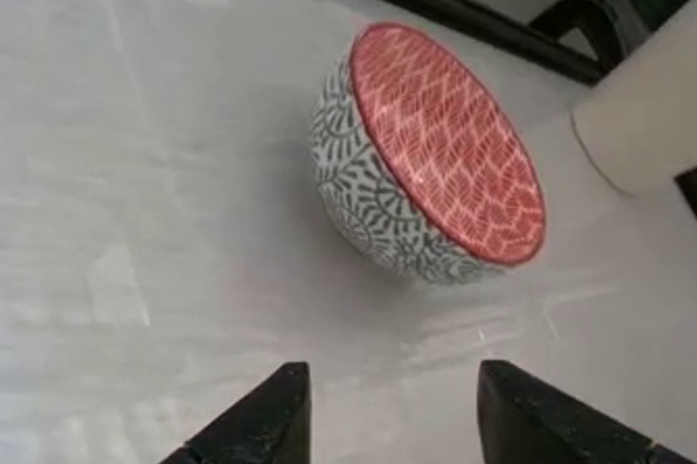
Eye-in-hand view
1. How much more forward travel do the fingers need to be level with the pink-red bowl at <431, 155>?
roughly 24.8 centimetres
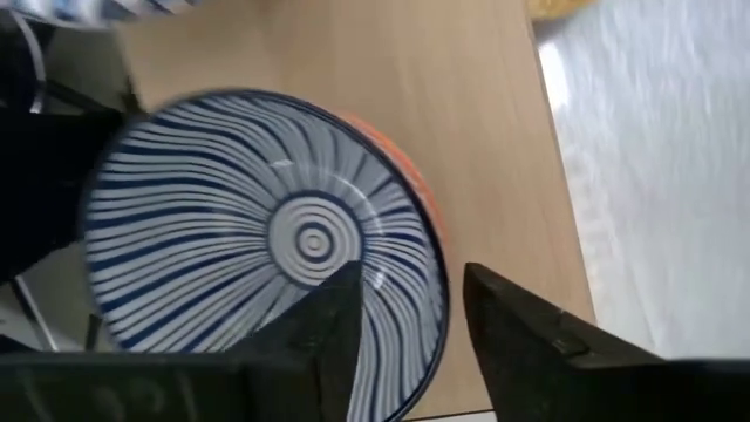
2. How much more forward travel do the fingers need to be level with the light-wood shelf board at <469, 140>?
roughly 8.5 centimetres
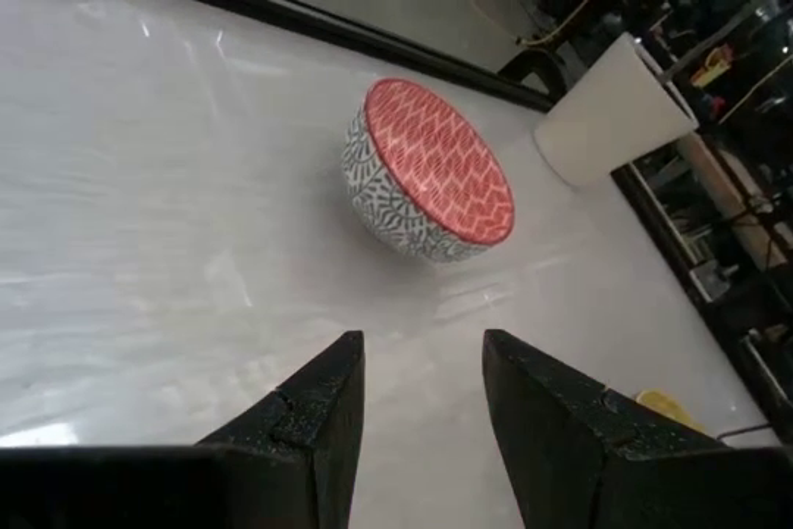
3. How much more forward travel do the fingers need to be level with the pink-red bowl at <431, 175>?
roughly 24.9 centimetres
